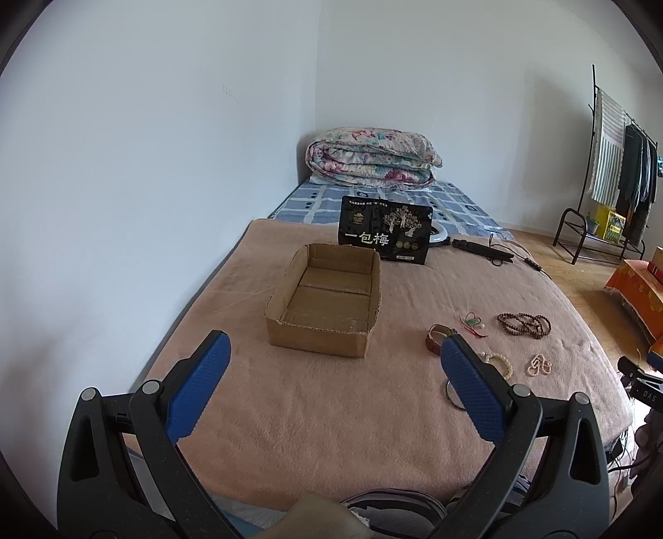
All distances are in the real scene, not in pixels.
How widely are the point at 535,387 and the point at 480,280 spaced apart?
13.20 inches

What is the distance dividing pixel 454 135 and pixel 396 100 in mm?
491

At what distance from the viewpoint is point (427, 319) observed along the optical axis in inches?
18.36

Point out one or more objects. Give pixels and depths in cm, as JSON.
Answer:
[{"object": "empty cardboard box", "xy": [325, 305], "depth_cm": 49.1}]

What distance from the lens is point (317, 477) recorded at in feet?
0.73

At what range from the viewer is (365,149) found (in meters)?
1.25

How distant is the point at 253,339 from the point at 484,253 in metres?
0.69

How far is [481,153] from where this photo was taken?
1582 mm

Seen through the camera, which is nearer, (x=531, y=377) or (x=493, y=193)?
(x=531, y=377)

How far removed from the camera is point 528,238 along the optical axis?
1.70m

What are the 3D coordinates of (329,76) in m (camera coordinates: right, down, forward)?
(-0.023, -1.278, 1.442)

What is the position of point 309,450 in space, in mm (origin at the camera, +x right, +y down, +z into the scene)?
(-28, 234, 254)

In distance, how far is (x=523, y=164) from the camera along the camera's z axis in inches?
60.82

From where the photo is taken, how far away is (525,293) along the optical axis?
0.53m

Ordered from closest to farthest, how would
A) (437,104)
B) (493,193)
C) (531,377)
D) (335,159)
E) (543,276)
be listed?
(531,377)
(543,276)
(335,159)
(437,104)
(493,193)

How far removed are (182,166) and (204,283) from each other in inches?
10.84

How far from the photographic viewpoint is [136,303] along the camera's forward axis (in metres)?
0.33

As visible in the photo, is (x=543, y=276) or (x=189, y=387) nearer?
(x=189, y=387)
